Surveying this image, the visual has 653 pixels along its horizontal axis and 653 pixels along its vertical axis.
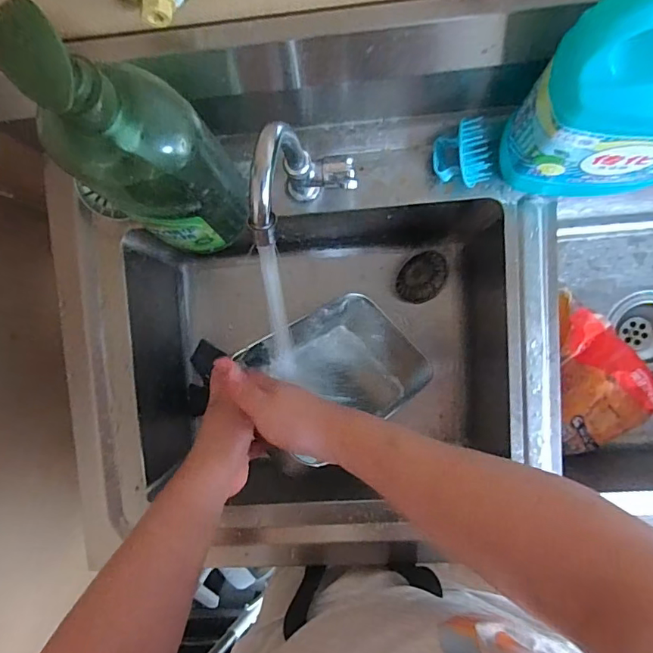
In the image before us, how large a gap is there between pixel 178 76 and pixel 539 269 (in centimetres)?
39.5

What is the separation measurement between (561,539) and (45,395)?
0.80 metres

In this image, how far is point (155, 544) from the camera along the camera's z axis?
370 millimetres

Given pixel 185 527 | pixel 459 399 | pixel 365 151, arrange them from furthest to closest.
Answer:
pixel 459 399, pixel 365 151, pixel 185 527

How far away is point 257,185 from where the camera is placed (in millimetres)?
348

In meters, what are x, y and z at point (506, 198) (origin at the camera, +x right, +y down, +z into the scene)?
(0.181, -0.126, 0.526)

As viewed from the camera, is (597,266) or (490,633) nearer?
(490,633)

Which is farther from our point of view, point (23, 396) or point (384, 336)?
point (23, 396)

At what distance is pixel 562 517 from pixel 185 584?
0.29 m

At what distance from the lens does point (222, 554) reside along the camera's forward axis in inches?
19.92

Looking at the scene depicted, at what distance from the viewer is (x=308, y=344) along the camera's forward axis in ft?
2.09

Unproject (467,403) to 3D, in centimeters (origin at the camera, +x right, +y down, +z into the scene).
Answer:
(20.7, 11.7, 72.4)

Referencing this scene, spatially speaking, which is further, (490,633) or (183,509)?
(183,509)

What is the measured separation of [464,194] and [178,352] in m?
0.43

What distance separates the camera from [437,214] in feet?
2.27

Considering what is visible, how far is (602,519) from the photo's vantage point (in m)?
0.29

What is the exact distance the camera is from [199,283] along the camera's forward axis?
0.74 metres

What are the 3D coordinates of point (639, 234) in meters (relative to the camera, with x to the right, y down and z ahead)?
(0.435, -0.123, 0.726)

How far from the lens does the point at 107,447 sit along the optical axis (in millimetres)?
537

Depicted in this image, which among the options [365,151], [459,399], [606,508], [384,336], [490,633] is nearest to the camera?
[606,508]

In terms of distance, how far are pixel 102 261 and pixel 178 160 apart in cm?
24.3

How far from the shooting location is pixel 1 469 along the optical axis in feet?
2.27

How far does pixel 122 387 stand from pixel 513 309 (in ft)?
1.41
